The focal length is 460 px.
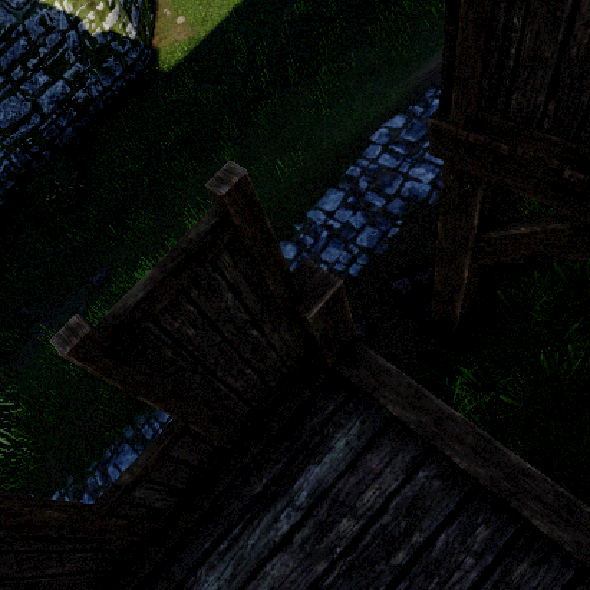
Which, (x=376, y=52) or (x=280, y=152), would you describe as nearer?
(x=280, y=152)

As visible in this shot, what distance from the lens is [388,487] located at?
135 inches

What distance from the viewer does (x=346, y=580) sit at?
3.17 m

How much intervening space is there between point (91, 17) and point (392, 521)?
52.6 ft

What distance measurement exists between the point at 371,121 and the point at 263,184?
2594 millimetres

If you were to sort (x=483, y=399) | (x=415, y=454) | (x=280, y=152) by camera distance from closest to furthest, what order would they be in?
1. (x=415, y=454)
2. (x=483, y=399)
3. (x=280, y=152)

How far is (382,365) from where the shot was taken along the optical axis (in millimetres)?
3789

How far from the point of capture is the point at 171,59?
50.6ft

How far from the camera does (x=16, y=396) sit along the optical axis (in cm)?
965

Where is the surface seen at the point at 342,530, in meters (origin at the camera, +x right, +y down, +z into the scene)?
(0.34, 1.74, 3.33)

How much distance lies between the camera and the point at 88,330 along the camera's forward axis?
1.82 metres

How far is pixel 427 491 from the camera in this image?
11.0 ft

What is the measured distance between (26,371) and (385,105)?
31.7ft

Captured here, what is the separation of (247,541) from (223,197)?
2728mm

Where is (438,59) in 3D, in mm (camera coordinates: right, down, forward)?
(2581, -4300, 9232)

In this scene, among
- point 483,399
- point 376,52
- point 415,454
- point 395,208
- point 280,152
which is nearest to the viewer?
point 415,454

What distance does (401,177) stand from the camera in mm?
7607

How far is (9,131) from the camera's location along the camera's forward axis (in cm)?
1353

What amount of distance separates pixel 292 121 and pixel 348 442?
1004cm

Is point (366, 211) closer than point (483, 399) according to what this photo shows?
No

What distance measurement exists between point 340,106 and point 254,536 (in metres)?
9.78

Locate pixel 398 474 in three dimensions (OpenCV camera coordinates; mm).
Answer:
(757, 1347, 3447)
